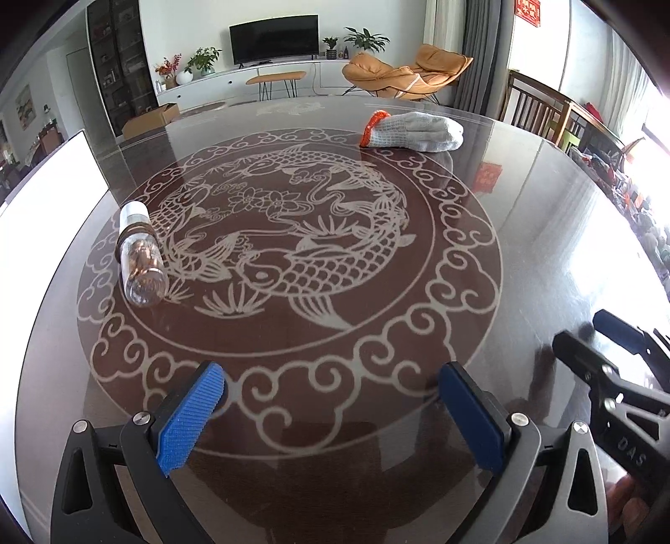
Please report the distance between the lens and the point at [212, 292].
Answer: 13.9 centimetres
camera to the point at [477, 392] distance pls
Answer: 7.9 centimetres
How much farther than the point at [445, 440] is the point at [348, 296] from the camera?
Answer: 4.4 centimetres
Compared to the point at [346, 259], how much farther from the lens is the point at [458, 134]?
Answer: 5.1 centimetres
Please estimate how far the point at [477, 392] lies from the point at [348, 296].
Answer: 8.1 centimetres
